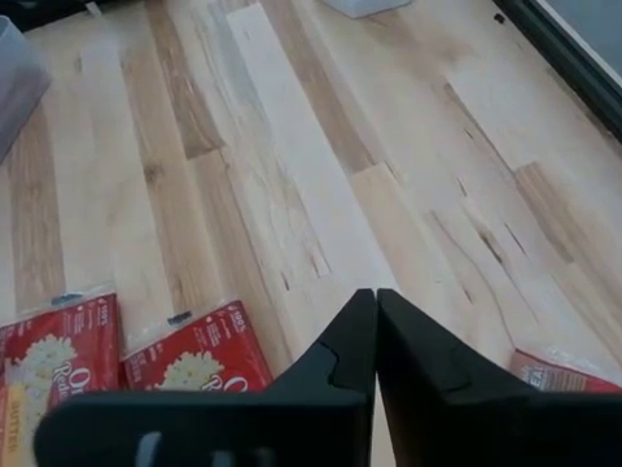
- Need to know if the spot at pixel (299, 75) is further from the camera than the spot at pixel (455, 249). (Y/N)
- Y.
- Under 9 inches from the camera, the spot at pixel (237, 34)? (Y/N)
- N.
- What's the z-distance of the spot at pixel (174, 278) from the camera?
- About 14.2 inches from the camera.
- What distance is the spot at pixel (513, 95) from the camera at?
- 15.3 inches from the camera.
